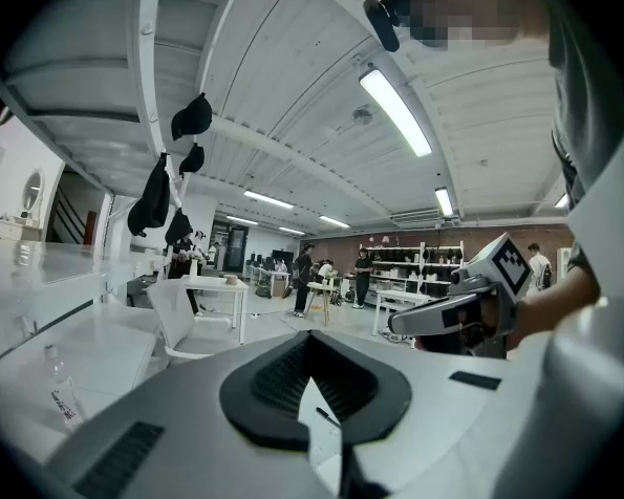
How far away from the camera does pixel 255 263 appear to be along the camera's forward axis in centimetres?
473.1

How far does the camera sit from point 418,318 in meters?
0.146

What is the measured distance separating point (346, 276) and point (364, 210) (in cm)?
225.6

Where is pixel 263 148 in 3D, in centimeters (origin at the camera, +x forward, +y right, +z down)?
(209.4, -71.9, -154.2)

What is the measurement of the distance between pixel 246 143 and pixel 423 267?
4620 mm

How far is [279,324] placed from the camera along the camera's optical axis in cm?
261.3

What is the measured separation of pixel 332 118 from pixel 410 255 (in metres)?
3.850

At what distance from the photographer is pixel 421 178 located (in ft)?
8.162

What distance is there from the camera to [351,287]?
205.03 inches

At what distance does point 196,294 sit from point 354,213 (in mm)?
4994

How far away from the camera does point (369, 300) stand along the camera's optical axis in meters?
4.679

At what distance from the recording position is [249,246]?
4.683 metres

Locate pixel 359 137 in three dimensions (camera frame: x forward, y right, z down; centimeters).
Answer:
(192.4, 67.6, -157.9)

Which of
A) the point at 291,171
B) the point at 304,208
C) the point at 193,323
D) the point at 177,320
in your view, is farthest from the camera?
the point at 304,208

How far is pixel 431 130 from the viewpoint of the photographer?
1.347 meters

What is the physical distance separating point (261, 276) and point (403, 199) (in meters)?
4.558

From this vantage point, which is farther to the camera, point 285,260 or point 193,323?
point 285,260

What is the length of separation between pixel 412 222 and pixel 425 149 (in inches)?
118.30

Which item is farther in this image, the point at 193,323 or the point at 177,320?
the point at 193,323

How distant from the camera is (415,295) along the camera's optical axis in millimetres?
2441

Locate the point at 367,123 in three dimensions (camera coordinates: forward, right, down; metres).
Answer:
(1.255, 0.547, -1.226)

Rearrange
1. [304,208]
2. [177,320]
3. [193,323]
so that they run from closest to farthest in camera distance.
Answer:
1. [177,320]
2. [193,323]
3. [304,208]
